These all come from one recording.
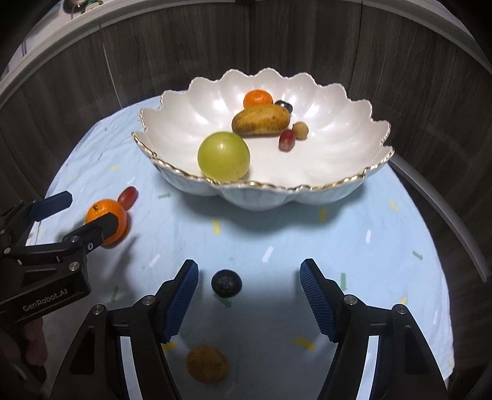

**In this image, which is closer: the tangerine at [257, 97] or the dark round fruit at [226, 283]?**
The dark round fruit

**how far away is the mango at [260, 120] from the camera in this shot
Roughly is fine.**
21 centimeters

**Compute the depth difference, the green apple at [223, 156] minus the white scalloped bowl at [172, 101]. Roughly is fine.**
-6 centimeters

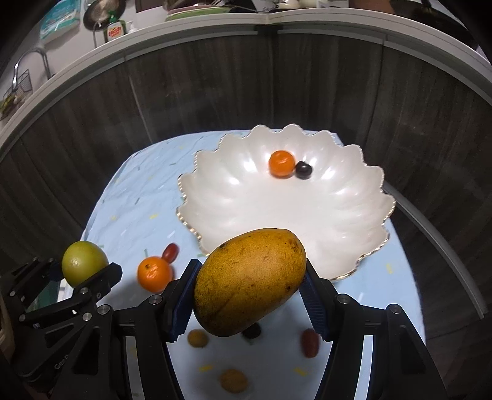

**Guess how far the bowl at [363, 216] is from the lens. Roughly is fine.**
22 centimeters

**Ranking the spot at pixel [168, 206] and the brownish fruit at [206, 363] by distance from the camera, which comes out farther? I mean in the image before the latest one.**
The spot at pixel [168, 206]

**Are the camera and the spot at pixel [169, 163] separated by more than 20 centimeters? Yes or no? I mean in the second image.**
Yes

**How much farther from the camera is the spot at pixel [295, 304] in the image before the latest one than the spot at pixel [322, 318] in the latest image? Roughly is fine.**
6 centimeters

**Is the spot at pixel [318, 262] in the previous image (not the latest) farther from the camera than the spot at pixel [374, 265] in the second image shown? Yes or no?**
No

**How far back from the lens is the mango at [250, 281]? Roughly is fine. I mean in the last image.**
9 centimeters

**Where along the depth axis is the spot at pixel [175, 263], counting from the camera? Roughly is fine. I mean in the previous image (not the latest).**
14 centimeters

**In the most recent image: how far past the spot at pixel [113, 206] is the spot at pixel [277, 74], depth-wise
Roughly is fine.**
20 centimeters

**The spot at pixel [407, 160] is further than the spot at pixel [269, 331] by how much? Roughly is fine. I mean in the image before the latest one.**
18 centimeters

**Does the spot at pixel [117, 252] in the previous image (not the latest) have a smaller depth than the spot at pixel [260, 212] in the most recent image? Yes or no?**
Yes

